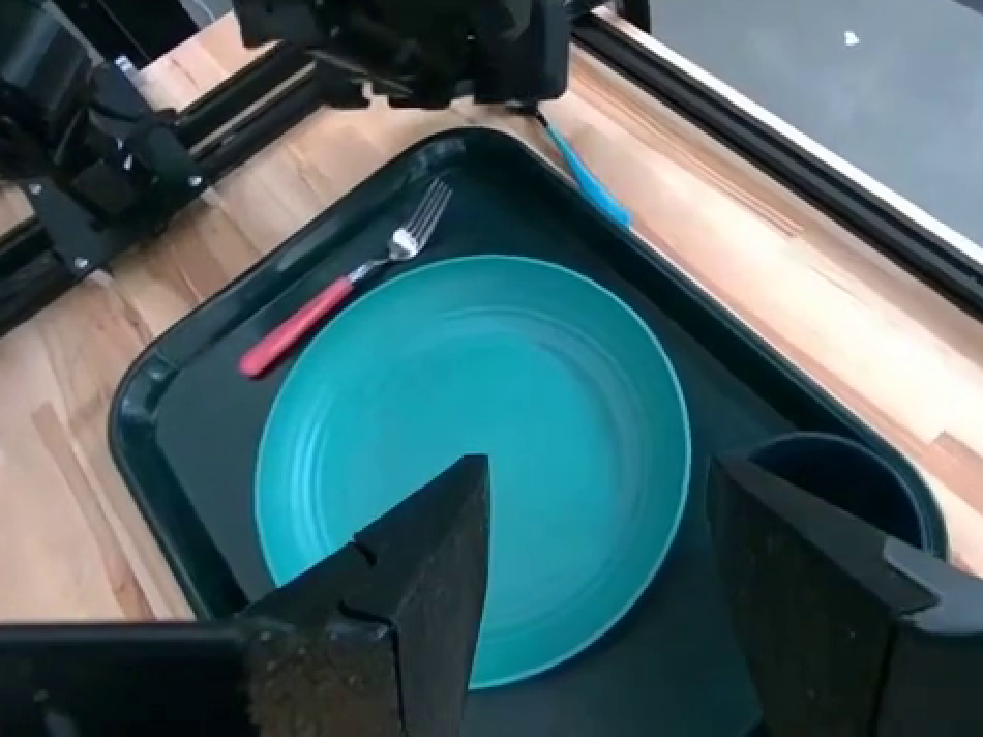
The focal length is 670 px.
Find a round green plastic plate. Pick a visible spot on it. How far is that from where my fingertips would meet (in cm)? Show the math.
Where the fingertips would meet: at (605, 481), depth: about 10.9 cm
Round green plastic plate: at (491, 361), depth: about 43.6 cm
Forward = object depth - fingertip depth = 43.6 - 10.9 = 32.7 cm
Right of the fingertips: about -4.2 cm
Down from the fingertips: about -2.2 cm
Straight-line distance = sqrt(forward^2 + right^2 + down^2) = sqrt(32.7^2 + (-4.2)^2 + (-2.2)^2) = 33.0 cm
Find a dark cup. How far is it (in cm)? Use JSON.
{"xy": [826, 464], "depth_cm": 31.0}
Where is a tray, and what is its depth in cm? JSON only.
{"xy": [657, 682], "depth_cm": 35.1}
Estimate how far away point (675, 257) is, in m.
0.458
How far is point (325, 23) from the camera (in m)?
0.350
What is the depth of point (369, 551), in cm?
7.0
